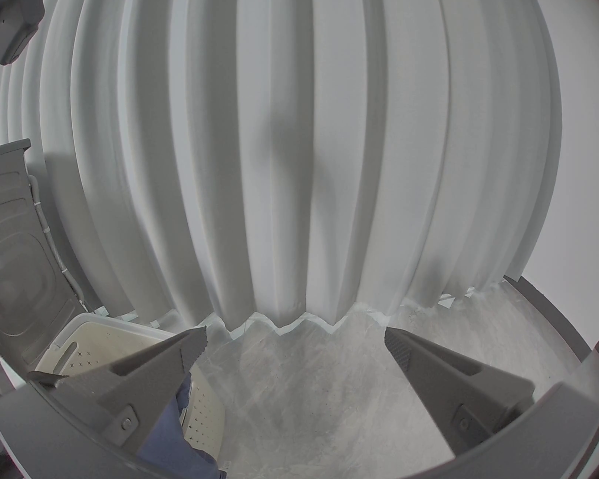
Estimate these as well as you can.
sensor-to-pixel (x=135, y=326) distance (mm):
321
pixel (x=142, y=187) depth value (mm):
421
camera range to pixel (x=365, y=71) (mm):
346
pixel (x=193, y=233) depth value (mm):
562
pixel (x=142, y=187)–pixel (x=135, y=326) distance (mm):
358
